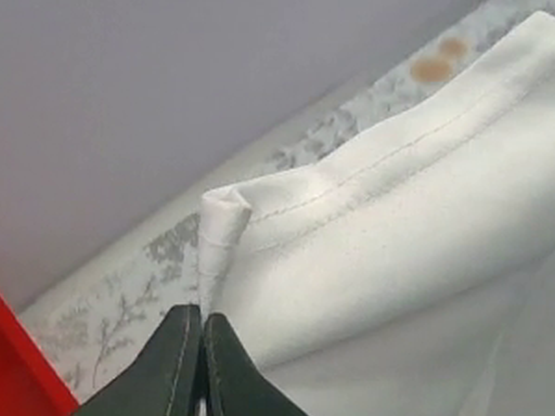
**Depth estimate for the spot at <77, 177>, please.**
About 59.5 cm

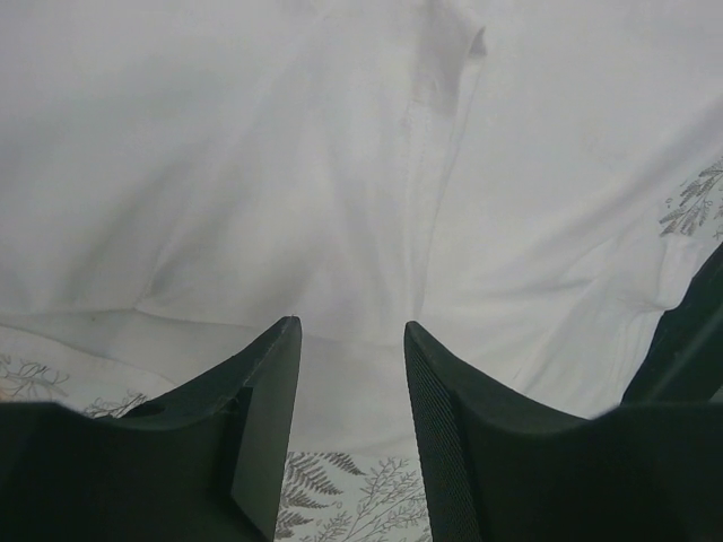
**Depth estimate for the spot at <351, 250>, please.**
About 21.3 cm

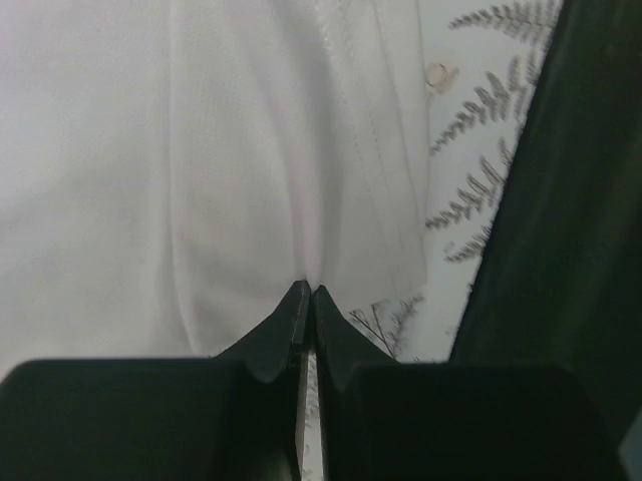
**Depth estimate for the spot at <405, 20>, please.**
About 12.9 cm

